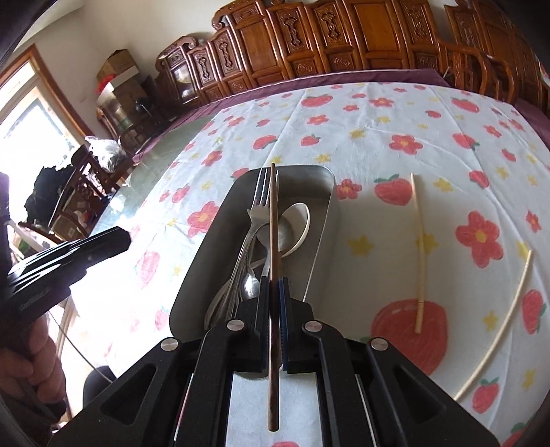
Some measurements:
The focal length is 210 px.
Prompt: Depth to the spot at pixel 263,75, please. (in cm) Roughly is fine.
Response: 105

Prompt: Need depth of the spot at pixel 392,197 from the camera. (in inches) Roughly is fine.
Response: 9

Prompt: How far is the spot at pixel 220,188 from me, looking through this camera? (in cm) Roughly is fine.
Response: 35

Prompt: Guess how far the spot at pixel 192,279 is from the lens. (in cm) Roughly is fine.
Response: 20

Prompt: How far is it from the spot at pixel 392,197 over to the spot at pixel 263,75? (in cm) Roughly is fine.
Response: 126

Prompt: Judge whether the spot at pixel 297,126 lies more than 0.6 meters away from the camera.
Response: no

